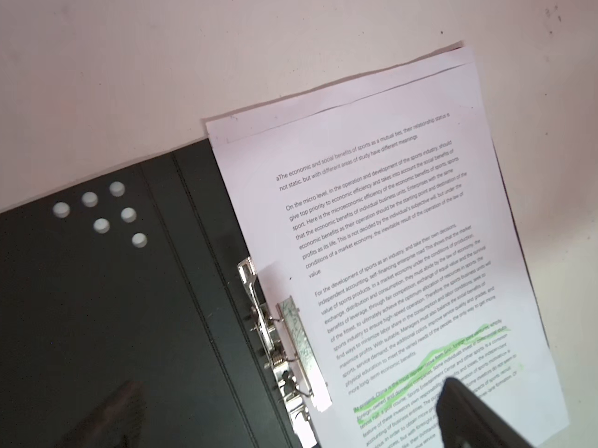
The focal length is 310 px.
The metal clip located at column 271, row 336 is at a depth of 20.3 centimeters.
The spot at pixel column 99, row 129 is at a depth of 17.1 centimeters.
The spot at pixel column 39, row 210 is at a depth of 16.2 centimeters.
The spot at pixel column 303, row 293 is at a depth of 21.0 centimeters.
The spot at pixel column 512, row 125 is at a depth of 26.8 centimeters.
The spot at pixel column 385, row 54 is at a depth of 23.0 centimeters.
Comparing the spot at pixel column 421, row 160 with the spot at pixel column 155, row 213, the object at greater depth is the spot at pixel column 421, row 160.
